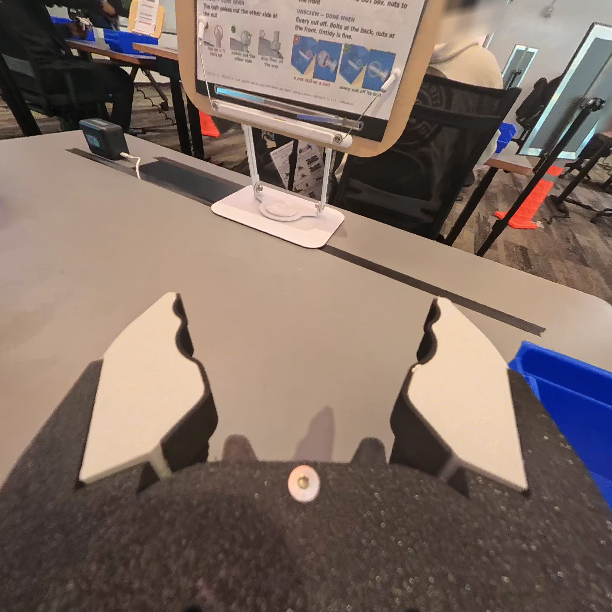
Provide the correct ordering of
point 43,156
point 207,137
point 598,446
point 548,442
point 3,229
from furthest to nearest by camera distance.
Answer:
point 207,137, point 43,156, point 3,229, point 598,446, point 548,442

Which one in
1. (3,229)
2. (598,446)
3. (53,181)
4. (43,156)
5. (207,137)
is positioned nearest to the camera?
(598,446)

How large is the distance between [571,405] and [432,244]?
0.359m

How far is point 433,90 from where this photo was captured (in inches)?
31.75

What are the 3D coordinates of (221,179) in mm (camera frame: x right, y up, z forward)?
(-189, 283, 575)

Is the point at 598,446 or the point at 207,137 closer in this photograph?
the point at 598,446

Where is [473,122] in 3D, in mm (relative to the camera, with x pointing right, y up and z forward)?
(513, 563, 787)

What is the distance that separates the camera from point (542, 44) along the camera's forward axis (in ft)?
13.814

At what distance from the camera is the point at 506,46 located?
14.381 ft

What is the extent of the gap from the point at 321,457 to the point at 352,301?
0.656 feet

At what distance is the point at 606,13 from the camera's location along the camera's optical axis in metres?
3.913

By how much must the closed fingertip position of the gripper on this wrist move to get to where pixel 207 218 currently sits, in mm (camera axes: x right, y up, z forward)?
(-173, 145, 310)

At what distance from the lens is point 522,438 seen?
6.2 centimetres

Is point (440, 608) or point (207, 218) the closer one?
point (440, 608)

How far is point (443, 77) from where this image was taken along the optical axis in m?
0.768

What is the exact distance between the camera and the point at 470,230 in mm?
2354

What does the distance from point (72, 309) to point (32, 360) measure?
0.213ft

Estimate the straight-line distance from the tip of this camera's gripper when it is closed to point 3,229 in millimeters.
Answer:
478

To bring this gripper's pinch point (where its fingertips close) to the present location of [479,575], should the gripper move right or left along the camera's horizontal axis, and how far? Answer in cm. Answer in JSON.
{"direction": "right", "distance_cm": 2.6}

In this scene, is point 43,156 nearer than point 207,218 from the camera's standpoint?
No

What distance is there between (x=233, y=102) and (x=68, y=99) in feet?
7.885

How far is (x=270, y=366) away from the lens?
0.880 ft

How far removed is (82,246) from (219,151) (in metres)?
3.153

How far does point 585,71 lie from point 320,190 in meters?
1.243

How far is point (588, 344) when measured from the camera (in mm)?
363

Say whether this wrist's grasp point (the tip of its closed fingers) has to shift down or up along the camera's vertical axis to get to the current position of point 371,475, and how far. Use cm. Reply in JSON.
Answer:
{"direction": "down", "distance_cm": 4.3}

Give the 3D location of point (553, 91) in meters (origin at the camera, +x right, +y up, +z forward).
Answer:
(0.731, 0.634, 0.759)
